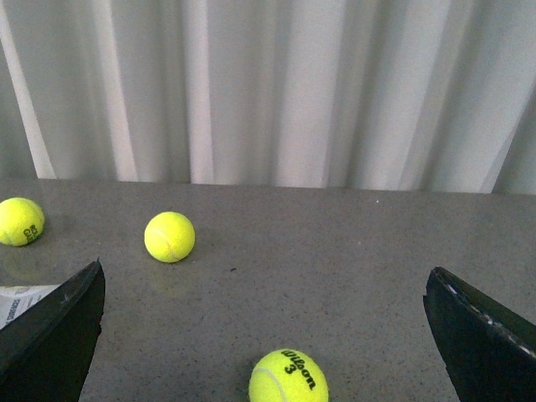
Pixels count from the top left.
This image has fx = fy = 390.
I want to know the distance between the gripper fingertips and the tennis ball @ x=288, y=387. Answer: 0.256 m.
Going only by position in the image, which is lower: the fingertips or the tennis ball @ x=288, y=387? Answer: The tennis ball @ x=288, y=387.
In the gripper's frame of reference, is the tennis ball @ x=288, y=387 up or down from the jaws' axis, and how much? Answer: Down 0.226 m.
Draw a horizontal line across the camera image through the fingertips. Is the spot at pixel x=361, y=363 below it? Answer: Yes.
